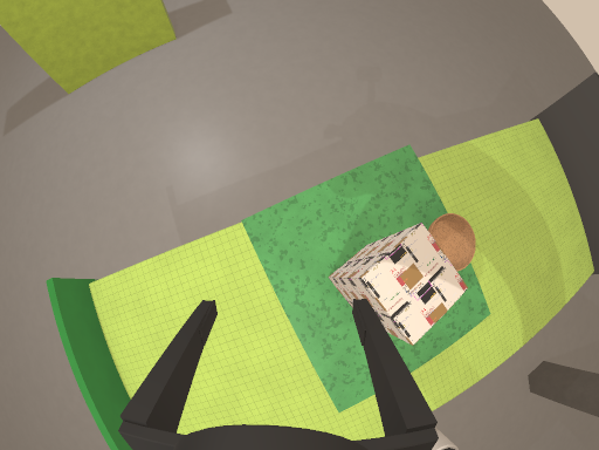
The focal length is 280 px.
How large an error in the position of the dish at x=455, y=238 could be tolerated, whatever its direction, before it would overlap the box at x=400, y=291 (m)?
0.08
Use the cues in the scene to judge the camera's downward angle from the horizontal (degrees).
79
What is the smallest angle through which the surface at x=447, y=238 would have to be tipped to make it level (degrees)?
0
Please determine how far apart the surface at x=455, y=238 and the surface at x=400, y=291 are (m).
0.32
